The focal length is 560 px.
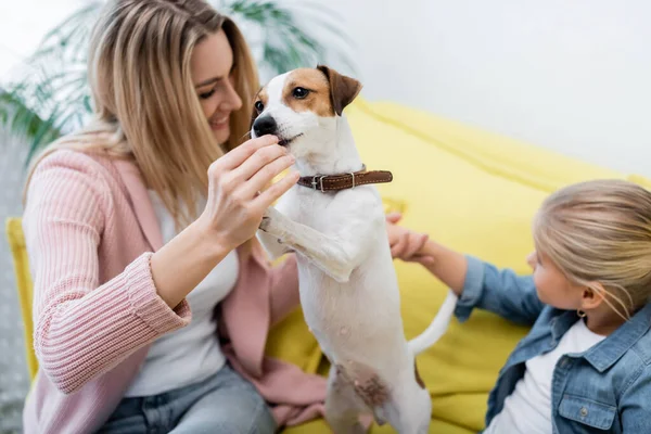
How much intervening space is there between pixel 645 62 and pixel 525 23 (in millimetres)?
289

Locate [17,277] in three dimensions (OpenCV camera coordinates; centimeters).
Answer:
(-65, 13, 120)

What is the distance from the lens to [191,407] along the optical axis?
3.38 ft

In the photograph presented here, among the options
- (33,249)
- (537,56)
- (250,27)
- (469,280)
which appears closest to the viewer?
(33,249)

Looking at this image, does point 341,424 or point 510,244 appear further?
point 510,244

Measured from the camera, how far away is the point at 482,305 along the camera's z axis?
106 centimetres

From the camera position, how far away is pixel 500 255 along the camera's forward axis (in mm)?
1143

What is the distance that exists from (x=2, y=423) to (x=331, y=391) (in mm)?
1061

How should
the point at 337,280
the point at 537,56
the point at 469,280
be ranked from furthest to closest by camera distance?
the point at 537,56 > the point at 469,280 > the point at 337,280

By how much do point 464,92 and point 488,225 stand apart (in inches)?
18.9

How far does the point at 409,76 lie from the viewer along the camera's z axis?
1.46 meters

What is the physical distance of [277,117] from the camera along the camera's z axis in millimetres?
612

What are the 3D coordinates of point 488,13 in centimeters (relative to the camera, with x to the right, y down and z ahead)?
(41, -52, 143)

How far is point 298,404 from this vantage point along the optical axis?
1.14 meters

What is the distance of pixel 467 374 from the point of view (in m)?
1.10

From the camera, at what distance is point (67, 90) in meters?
1.68

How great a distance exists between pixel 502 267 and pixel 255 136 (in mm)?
696

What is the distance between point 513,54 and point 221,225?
1064 millimetres

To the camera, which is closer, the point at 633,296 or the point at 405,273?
the point at 633,296

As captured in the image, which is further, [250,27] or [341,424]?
[250,27]

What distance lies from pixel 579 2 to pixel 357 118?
59 cm

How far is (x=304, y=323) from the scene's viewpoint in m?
1.22

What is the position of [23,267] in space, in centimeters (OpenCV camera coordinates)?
(-64, 11, 120)
